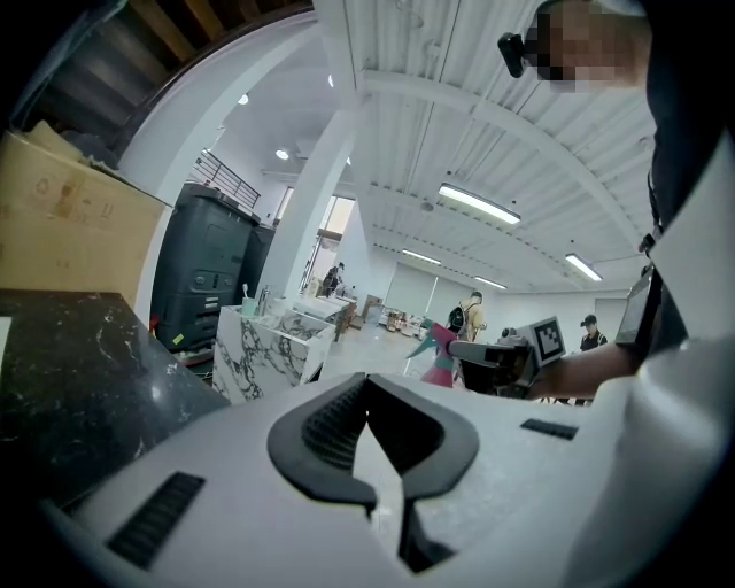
[request] How far back from the surface at (x=229, y=267) is the surface at (x=459, y=146) along the optical axis?
[reply] by 50.6 cm
[request] Depth to the spray bottle at (x=440, y=360), please.
[reply] Looks like 25.0 cm.
[request] What's the distance from my viewpoint to the surface at (x=404, y=280)?
[reply] That's 435.5 cm.
[request] How much deeper does the surface at (x=462, y=262) sit in the image than the surface at (x=253, y=335)?
[reply] About 350.8 cm further away.
[request] Can you measure the spray bottle at (x=440, y=360) to the surface at (x=404, y=280)?
[reply] ~421.0 cm
